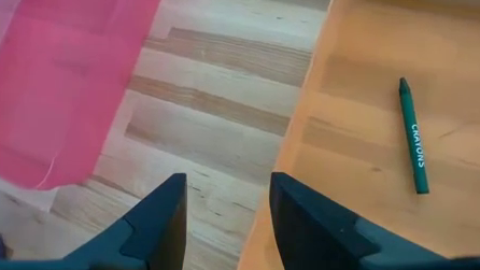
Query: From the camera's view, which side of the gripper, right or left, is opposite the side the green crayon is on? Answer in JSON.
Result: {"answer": "left"}
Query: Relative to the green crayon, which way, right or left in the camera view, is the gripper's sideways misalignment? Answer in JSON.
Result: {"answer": "left"}
